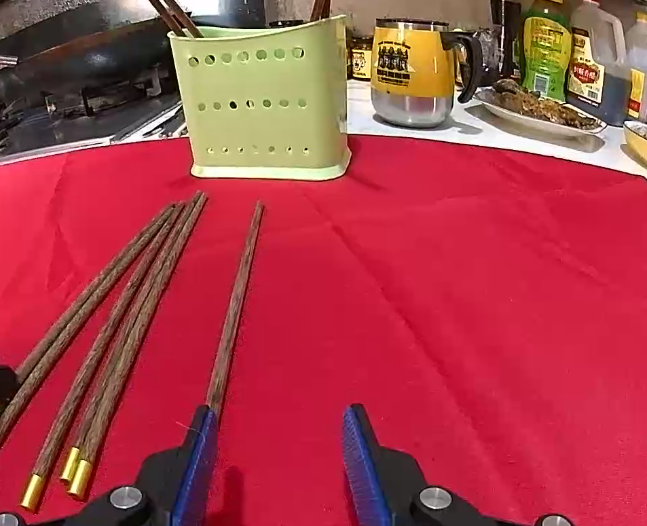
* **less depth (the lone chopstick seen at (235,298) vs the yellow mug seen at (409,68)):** the lone chopstick
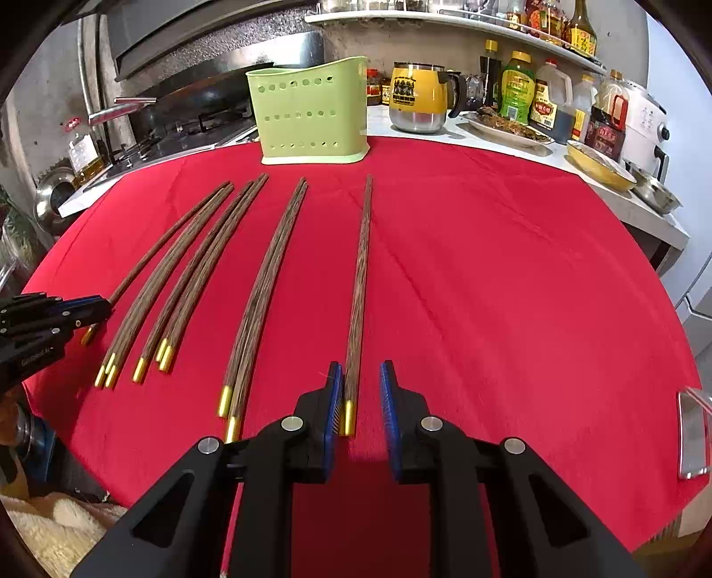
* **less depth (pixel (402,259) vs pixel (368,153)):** pixel (402,259)
